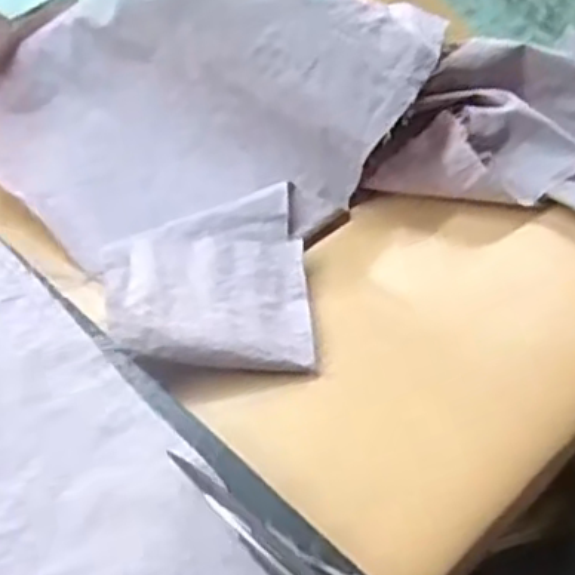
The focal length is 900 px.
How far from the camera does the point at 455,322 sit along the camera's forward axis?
46.6 cm

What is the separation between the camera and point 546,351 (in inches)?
18.18

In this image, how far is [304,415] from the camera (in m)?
0.422

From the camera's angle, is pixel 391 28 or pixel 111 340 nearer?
pixel 111 340

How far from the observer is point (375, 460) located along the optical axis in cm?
41.5

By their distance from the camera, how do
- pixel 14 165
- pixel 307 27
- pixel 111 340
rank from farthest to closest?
1. pixel 14 165
2. pixel 307 27
3. pixel 111 340

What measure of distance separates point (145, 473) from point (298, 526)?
0.214ft

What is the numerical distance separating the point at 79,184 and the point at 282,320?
14.6 cm

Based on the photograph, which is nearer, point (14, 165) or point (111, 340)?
point (111, 340)

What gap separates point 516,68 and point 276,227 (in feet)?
0.592

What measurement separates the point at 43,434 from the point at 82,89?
229mm

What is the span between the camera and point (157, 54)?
509mm

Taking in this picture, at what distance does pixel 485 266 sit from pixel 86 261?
21.0 cm

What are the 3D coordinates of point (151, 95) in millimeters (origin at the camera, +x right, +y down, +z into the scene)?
(-77, -109, 522)

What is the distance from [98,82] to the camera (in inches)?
20.63

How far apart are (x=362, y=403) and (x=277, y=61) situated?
0.179 meters

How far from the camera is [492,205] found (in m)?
0.502

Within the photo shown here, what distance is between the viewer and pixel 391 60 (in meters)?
0.464

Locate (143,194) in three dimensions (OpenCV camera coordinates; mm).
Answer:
(-78, -50, 495)

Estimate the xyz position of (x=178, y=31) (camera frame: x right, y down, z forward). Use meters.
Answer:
(-0.059, -0.137, 0.494)

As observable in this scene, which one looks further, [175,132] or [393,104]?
[175,132]

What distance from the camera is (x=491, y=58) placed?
0.522 metres

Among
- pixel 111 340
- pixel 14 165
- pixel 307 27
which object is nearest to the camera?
pixel 111 340
